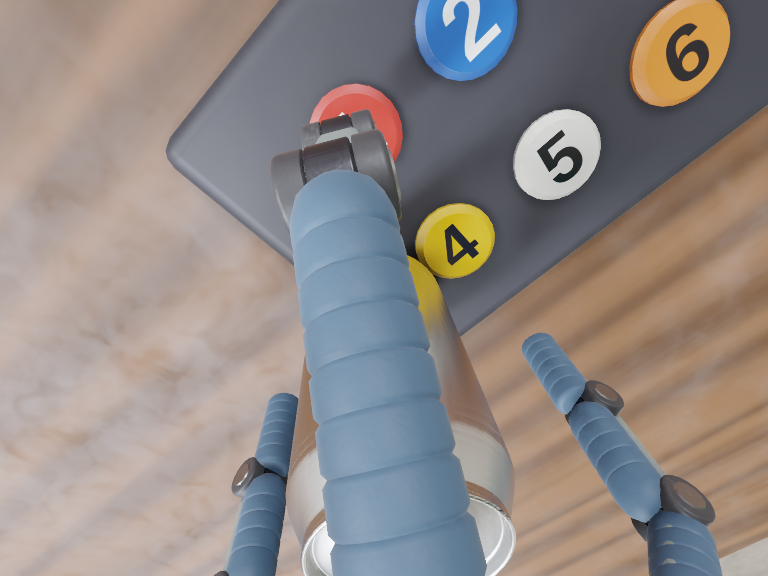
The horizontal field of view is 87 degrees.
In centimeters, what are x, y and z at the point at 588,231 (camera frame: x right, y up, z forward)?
(10.5, 2.9, 20.6)

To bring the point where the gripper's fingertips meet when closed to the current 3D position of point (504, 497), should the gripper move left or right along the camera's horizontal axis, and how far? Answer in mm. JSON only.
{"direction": "right", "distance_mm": 26}

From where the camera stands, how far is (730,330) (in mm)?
260

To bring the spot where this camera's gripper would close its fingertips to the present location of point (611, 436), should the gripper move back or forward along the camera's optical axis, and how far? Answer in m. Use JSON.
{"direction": "back", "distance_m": 0.041}

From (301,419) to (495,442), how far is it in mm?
56

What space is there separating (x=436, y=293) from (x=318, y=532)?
10.3 cm

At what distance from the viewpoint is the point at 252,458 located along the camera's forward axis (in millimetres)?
162

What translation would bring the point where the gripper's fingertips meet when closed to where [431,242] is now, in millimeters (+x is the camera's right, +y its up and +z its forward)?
(19, 33, 19)

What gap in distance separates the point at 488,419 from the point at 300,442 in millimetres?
53

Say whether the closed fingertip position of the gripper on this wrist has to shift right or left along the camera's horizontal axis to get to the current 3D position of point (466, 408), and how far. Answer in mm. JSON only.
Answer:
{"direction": "right", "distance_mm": 18}

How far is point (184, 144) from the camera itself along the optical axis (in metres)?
0.170

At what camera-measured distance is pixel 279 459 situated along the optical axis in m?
0.161

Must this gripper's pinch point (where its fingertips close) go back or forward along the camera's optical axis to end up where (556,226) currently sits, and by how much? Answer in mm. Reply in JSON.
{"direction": "forward", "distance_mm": 27}

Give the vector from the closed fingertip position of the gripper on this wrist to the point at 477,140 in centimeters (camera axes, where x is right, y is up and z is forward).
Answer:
(3.8, 7.7, 0.3)

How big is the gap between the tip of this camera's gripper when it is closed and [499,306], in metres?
0.079

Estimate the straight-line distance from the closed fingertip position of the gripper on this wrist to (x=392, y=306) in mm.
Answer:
129

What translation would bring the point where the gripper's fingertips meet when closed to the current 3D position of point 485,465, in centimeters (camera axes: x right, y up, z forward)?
(2.1, -3.3, -7.6)

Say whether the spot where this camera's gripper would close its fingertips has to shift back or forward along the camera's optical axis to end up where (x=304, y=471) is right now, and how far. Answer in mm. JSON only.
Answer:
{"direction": "back", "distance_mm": 73}

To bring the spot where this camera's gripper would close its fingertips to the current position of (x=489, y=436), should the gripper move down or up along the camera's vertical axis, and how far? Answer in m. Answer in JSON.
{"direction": "down", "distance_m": 0.028}

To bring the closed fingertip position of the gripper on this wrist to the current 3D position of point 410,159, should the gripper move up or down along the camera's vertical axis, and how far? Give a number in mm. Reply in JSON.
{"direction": "up", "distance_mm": 69}
